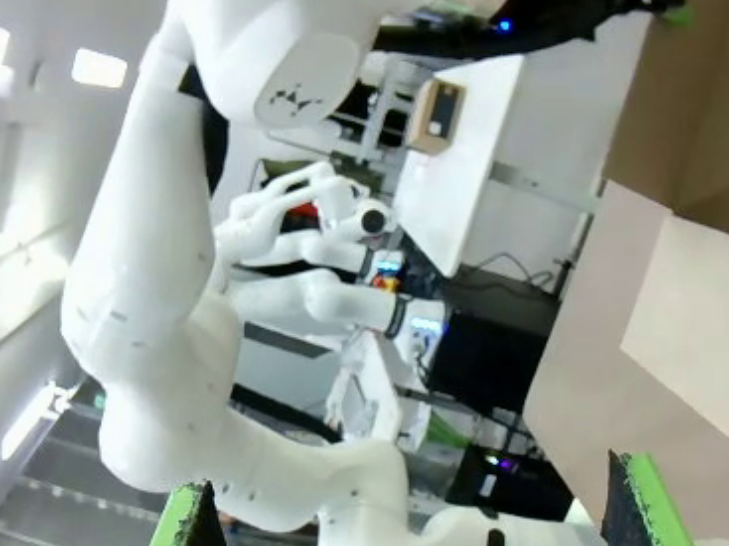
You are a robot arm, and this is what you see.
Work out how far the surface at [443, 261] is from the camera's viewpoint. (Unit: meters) 1.811 meters.
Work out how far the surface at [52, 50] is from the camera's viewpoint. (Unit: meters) 2.902 meters.
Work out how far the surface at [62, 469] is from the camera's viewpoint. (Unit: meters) 3.860 meters.
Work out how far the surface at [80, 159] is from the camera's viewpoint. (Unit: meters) 3.746 meters.
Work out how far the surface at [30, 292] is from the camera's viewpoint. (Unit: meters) 3.467 meters.
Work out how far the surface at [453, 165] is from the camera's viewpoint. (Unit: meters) 1.933 meters.
